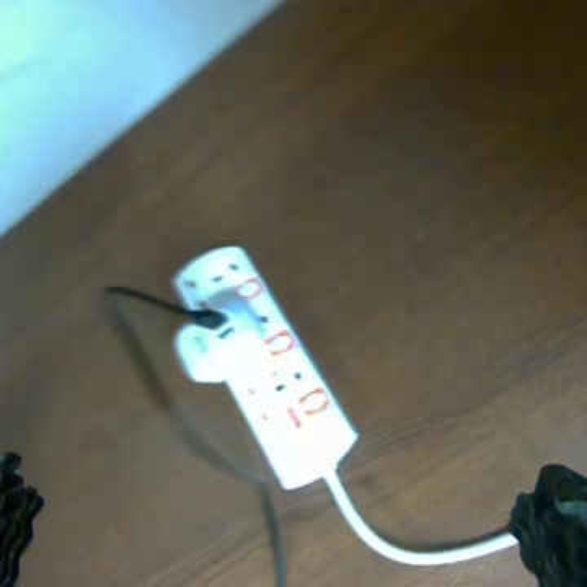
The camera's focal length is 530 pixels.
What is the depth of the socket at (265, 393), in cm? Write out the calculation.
Real span: about 21.1 cm
Edges: (189, 264), (316, 478)
Apparent span = sqrt((316 - 189)^2 + (478 - 264)^2) = 249 px
Depth = focal length * real span / apparent span = 530 * 21.1 / 249 = 44.9 cm
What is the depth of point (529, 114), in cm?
43.3
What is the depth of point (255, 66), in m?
0.534
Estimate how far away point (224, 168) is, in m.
0.516
